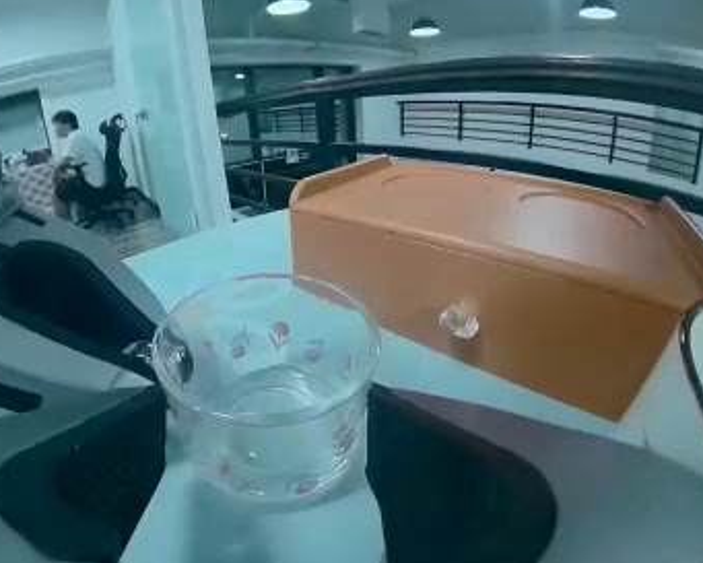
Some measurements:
### What's the camera's distance to the spot at pixel <178, 58>? A rough figure will do.
Around 1076 mm.

### What's the range from the camera to the single knob? A rough figure will do.
164 mm from the camera.

